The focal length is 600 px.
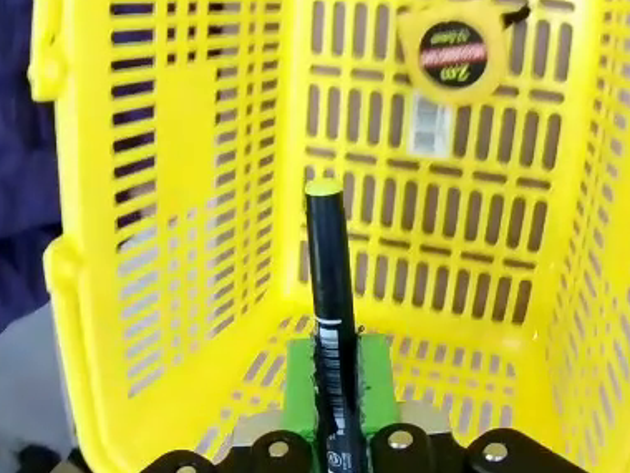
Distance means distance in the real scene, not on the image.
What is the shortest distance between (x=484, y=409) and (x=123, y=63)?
0.27 m

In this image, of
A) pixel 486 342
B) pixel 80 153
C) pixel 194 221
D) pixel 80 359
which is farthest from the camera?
pixel 486 342

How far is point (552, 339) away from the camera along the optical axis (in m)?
0.35

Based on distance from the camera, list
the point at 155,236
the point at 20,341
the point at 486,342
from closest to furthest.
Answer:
the point at 155,236 → the point at 486,342 → the point at 20,341

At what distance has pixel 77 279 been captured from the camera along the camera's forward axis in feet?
0.82

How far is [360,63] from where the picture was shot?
0.36 meters

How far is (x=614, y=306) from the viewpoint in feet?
0.80

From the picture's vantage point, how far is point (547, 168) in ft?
1.15

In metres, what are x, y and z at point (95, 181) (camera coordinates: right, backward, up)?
(-0.094, -0.246, 0.023)

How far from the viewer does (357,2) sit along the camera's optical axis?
1.146 feet

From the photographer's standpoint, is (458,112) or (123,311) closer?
(123,311)

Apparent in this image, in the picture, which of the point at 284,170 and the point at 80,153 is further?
the point at 284,170

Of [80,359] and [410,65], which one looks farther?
[410,65]

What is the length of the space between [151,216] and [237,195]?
78mm

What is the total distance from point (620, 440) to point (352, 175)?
0.24 metres

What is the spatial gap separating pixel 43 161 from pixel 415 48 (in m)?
0.29

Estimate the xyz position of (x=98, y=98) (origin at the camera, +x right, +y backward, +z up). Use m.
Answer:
(-0.091, -0.236, 0.057)

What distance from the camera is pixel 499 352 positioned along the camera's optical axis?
0.38 meters

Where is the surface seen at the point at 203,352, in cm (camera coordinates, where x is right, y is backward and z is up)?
(-6.7, -35.5, -7.1)

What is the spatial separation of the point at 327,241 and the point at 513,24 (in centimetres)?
25.1

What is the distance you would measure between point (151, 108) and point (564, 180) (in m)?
0.24

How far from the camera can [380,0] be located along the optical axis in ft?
1.12

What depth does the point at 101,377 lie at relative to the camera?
276 millimetres
